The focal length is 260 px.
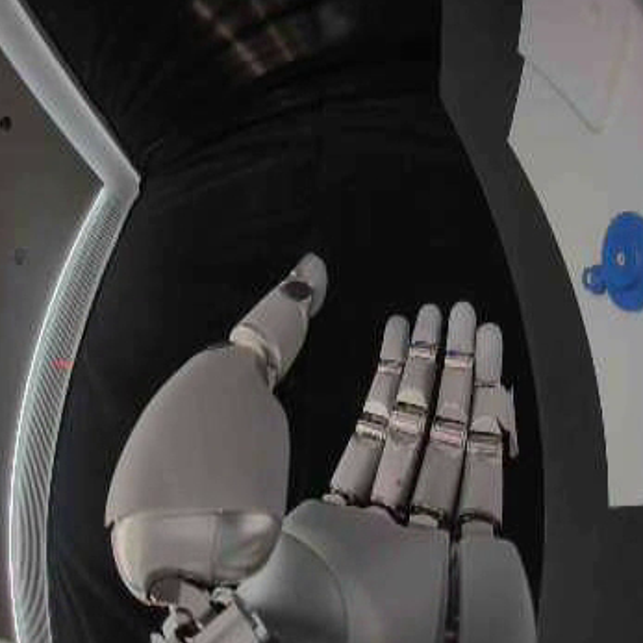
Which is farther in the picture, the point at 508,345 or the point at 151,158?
the point at 151,158

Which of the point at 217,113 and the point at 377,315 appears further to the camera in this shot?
the point at 217,113

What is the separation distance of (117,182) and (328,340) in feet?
6.009

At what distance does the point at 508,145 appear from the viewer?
263 mm

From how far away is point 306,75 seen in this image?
102.6 cm

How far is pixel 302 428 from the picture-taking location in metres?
0.577

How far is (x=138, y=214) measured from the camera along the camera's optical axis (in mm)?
1331

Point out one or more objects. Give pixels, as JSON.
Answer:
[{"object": "gear", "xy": [627, 252]}]

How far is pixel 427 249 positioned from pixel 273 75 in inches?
40.42

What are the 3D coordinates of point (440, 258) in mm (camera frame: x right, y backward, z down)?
(306, -623, -136)

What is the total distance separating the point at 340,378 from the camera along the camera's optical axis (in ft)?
1.947

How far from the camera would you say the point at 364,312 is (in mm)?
633

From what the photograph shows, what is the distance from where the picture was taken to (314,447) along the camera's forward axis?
0.555m

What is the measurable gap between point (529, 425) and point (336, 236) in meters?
0.621

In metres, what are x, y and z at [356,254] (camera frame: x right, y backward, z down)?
(0.096, -0.698, -0.148)

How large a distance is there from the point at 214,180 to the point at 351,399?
102.5 centimetres

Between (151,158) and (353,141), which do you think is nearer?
(353,141)

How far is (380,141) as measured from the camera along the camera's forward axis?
0.836 metres
